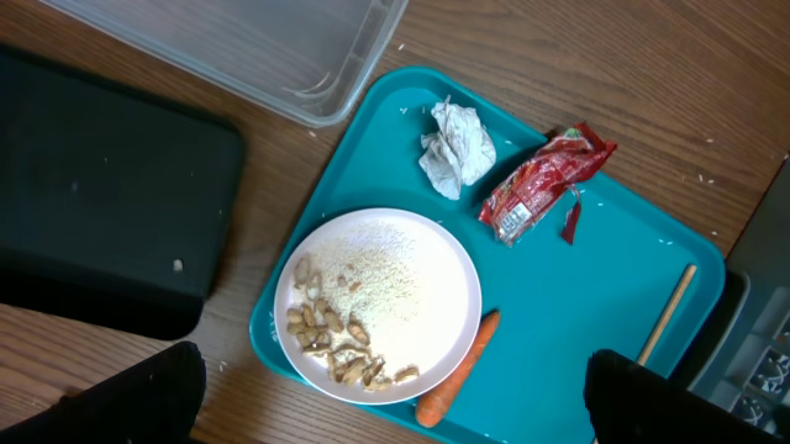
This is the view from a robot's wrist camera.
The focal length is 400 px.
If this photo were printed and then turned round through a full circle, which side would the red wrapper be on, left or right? Right.
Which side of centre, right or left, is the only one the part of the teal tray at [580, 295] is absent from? Left.
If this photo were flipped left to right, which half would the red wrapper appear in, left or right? Left.
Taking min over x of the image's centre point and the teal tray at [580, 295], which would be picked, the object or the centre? The centre.
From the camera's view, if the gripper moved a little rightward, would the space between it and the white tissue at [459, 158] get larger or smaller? Smaller.
